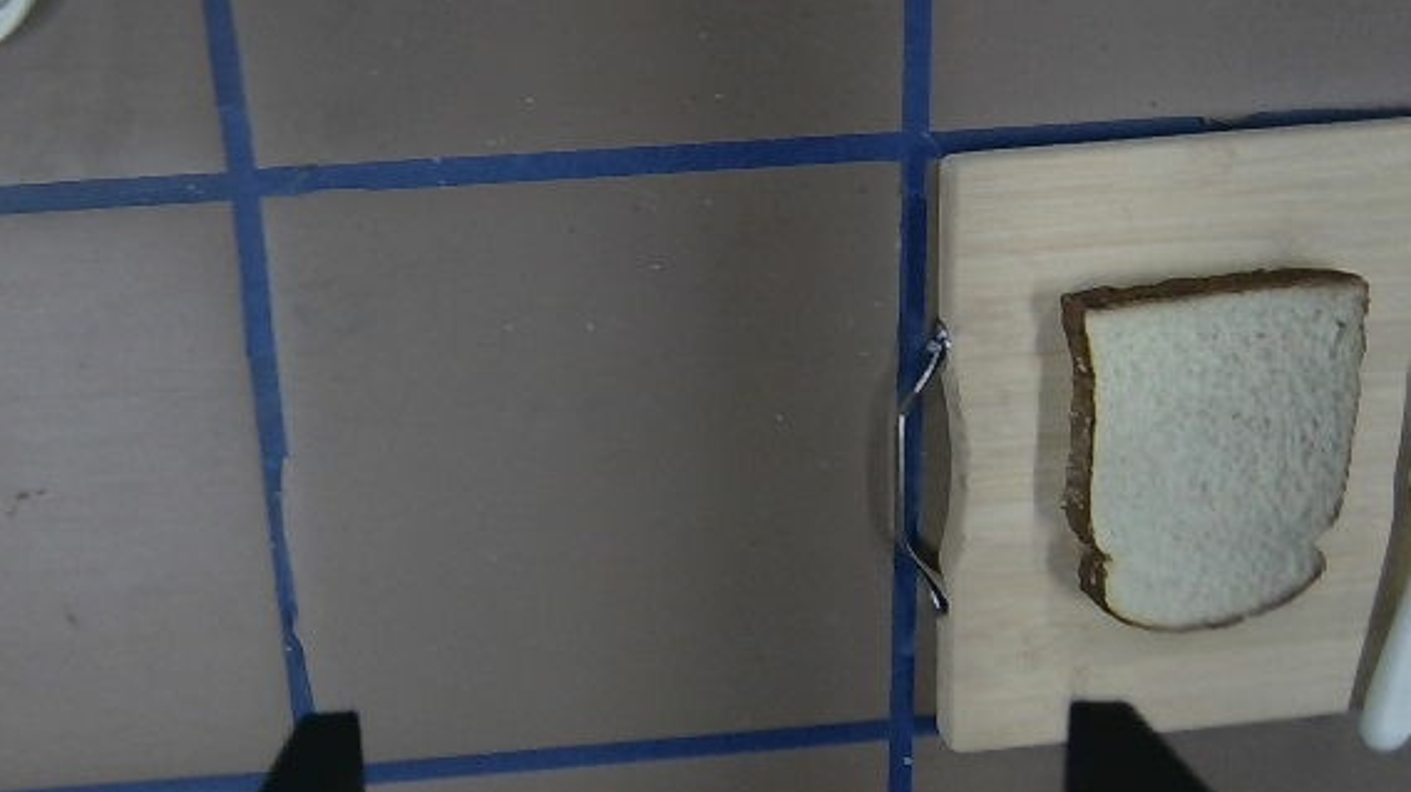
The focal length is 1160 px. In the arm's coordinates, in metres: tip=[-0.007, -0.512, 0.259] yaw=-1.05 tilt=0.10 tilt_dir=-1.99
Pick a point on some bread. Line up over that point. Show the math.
Bread: pixel (1220, 381)
Going straight down, the gripper lands at: (609, 331)
Gap right in the picture ~ 0.217 m
Gap up in the picture ~ -0.021 m
Picture right, in the arm's axes = (cos(yaw), sin(yaw)) = (cos(-1.05), sin(-1.05)) = (0.498, -0.867)
Picture up, in the arm's axes = (-sin(yaw), cos(yaw)) = (0.867, 0.498)
Move = gap right * picture right + gap up * picture up = 0.217 * (0.498, -0.867) + (-0.021) * (0.867, 0.498) = (0.090, -0.199) m
Target = tip + move = (-0.007, -0.512) + (0.090, -0.199) = (0.083, -0.711) m
Distance to move = sqrt(0.090**2 + (-0.199)**2) = 0.218 m
Lined up to begin with (within 0.02 m)? 0.218 >= 0.02, so no
